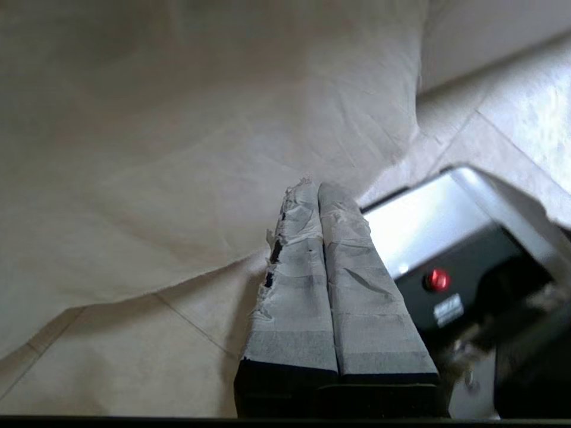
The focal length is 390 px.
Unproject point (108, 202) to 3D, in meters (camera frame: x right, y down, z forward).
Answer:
(-0.117, -0.007, 0.254)

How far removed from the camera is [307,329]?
0.244 ft

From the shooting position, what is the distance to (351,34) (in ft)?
0.988

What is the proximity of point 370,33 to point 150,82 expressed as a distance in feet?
0.592

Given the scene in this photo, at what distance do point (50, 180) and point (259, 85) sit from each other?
0.149 meters

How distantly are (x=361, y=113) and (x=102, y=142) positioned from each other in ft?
0.708

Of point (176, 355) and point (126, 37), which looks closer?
point (126, 37)

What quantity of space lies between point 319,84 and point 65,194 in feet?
0.647

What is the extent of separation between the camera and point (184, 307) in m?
0.689

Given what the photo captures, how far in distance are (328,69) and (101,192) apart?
0.189 m

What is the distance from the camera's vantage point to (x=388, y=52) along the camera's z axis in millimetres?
334

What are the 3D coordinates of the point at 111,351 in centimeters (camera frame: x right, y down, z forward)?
(-29.3, 23.1, 64.2)

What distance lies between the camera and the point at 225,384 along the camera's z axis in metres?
0.694

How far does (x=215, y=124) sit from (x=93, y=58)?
8.3 centimetres

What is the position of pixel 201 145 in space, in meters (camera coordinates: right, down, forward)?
(-0.059, -0.048, 0.273)

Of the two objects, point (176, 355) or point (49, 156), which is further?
point (176, 355)

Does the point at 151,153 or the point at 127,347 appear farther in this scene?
the point at 127,347

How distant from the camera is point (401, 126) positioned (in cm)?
38.9

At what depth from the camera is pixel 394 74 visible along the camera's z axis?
1.148 feet

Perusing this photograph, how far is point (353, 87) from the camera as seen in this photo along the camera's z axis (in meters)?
0.326

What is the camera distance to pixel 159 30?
239 millimetres
